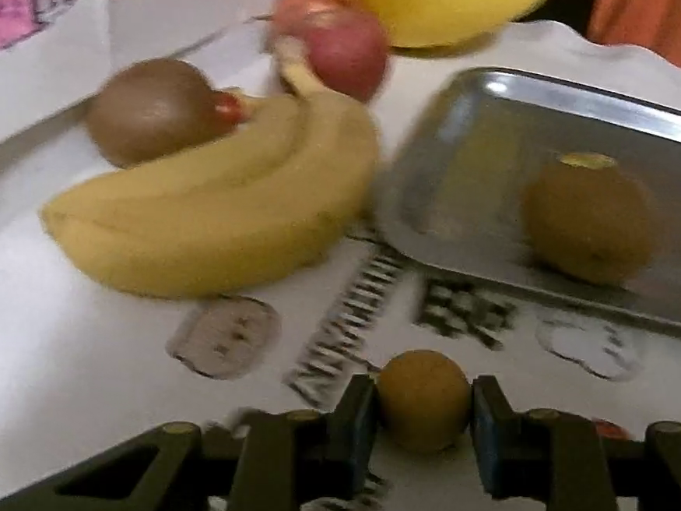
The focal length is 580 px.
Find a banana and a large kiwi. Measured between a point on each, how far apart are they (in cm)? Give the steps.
Banana: pixel (207, 240), depth ≈ 18.6 cm
Large kiwi: pixel (587, 219), depth ≈ 19.5 cm
Difference across the image ≈ 13.0 cm
Depth difference = 19.5 - 18.6 = 0.9 cm
Straight-line distance = √(difference across the image² + depth difference²) = √(13.0² + 0.9²) = 13.0 cm
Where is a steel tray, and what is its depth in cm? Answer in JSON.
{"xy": [449, 194], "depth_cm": 26.9}
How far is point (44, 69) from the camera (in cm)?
20.8
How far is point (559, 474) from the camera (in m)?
0.08
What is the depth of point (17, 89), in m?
0.20
